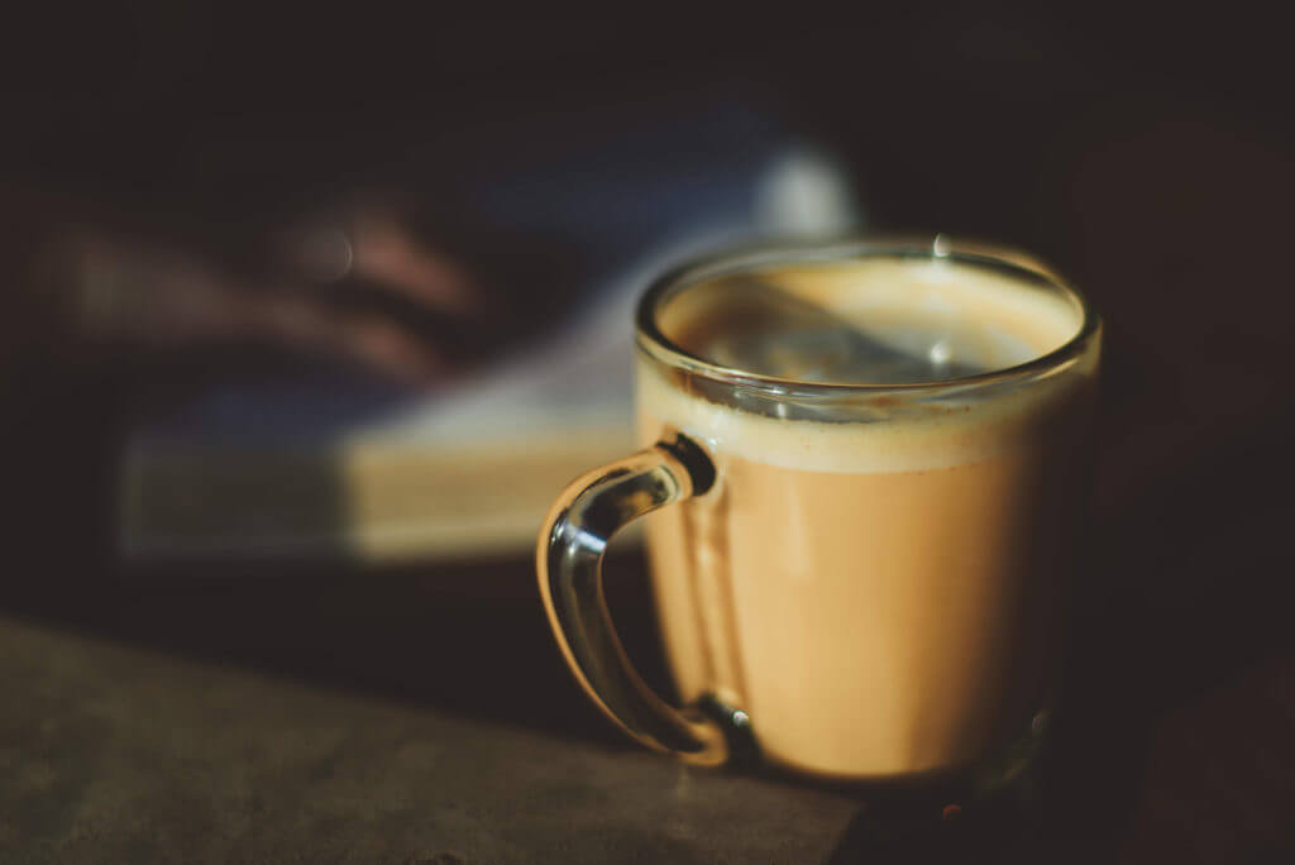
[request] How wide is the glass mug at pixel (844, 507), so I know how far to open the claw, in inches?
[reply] 3.1
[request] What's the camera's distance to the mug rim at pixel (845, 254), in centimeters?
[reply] 29.5
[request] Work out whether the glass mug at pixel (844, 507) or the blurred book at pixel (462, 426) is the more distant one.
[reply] blurred book
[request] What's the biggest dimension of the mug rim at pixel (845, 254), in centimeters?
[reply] 8.6
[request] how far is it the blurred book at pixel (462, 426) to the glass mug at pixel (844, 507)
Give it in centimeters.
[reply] 17.5
